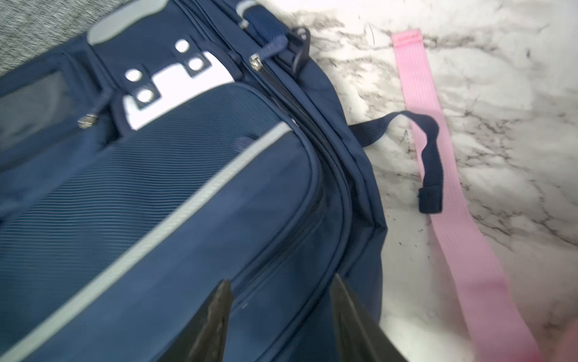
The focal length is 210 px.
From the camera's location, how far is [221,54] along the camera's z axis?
0.190 meters

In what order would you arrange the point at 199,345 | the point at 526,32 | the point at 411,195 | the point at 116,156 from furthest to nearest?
1. the point at 526,32
2. the point at 411,195
3. the point at 116,156
4. the point at 199,345

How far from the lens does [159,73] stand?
0.625ft

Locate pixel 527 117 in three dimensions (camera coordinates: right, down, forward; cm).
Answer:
(19.1, -4.8, 17.0)

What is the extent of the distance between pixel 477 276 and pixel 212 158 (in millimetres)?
190

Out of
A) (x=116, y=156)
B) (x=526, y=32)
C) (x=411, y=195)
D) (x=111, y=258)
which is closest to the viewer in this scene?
(x=111, y=258)

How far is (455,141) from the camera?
0.573 feet

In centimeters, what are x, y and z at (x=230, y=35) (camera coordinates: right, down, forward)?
(-5.8, -13.3, 20.0)

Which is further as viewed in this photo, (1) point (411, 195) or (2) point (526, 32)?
(2) point (526, 32)

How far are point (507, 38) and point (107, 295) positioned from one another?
36.2 cm

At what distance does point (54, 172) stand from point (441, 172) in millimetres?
303

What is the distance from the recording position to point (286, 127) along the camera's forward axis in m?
0.150

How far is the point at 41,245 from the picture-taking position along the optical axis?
12.0cm

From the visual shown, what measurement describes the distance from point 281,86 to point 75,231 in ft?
0.557

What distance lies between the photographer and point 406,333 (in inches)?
5.72

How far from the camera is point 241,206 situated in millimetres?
131

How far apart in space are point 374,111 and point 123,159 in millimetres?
210

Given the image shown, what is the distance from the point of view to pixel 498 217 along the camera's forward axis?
0.153 m

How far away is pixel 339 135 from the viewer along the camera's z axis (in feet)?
0.545

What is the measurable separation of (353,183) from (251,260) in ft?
0.293

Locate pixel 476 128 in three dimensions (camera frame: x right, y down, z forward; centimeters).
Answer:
(15.5, -4.0, 17.5)

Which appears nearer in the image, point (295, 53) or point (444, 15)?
point (295, 53)

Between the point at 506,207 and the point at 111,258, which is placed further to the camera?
the point at 506,207
